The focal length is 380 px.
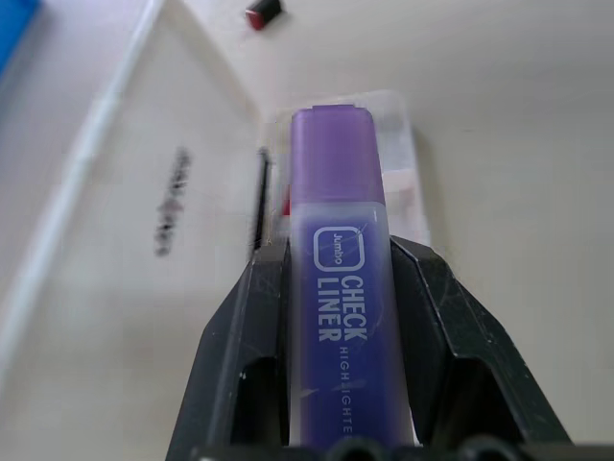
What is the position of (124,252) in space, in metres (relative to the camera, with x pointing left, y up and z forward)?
(0.063, -0.007, 0.131)

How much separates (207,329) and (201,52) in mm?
167

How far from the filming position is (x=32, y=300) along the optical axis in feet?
0.325

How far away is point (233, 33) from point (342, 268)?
312 mm

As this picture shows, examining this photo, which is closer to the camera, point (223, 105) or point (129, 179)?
point (129, 179)

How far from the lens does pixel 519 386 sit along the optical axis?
5.6cm

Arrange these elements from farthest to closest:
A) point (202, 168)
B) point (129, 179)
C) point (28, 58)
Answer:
point (28, 58)
point (202, 168)
point (129, 179)

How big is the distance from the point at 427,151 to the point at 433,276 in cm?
15.0

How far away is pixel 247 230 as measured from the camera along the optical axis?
8.28 inches

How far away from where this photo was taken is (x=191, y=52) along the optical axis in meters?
0.183

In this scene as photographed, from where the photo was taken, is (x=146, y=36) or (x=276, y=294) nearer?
(x=276, y=294)

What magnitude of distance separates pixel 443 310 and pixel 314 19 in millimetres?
301

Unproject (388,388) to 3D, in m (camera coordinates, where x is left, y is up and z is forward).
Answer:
(-0.016, -0.030, 0.073)

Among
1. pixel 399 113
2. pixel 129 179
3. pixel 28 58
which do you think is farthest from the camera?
pixel 28 58

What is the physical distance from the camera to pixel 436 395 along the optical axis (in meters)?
0.063

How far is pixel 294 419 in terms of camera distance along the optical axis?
75mm

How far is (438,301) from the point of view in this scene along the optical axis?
0.221 ft

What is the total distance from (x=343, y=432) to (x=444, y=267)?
0.120 ft

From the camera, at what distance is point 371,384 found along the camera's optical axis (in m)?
0.072

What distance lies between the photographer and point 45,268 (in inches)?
4.07

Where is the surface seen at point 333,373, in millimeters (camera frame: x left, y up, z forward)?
(-5, -27, 73)

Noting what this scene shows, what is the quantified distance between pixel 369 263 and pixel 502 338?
0.029 metres
